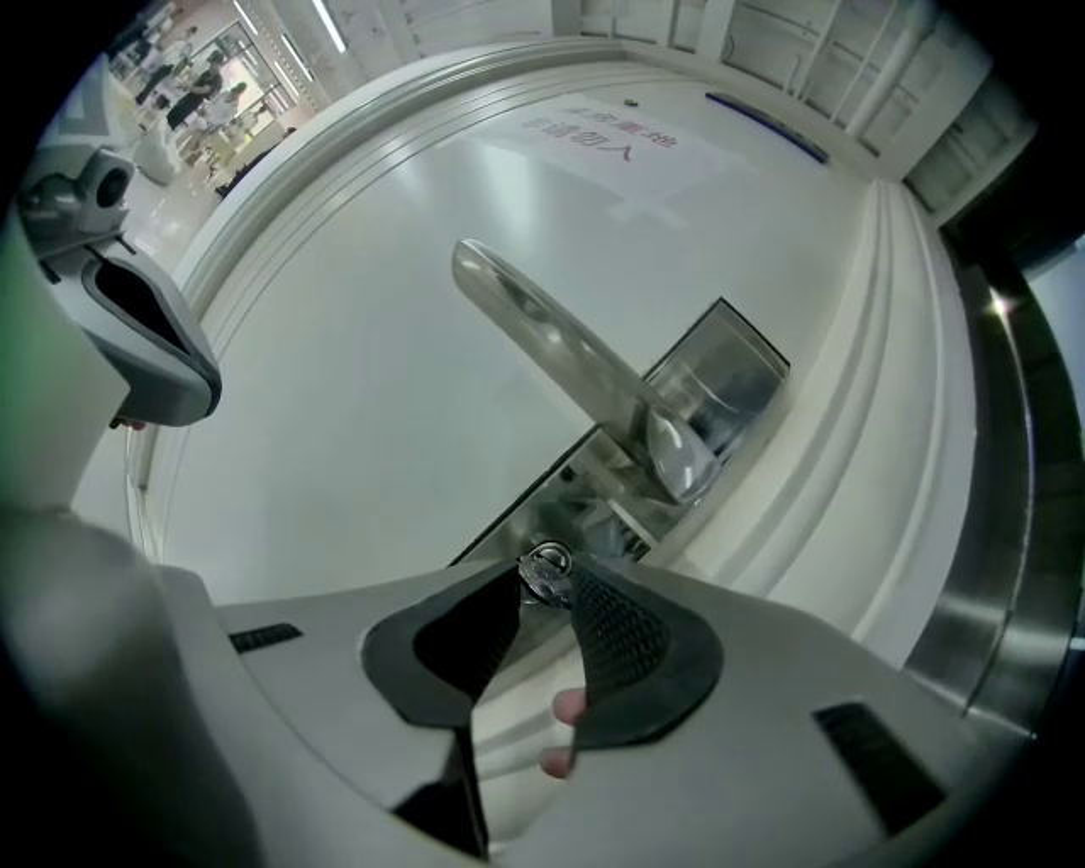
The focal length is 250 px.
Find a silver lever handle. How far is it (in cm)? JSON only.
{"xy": [607, 390], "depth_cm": 7.5}
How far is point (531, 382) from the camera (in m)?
0.148
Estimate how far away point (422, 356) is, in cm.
15.9
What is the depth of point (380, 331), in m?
0.167
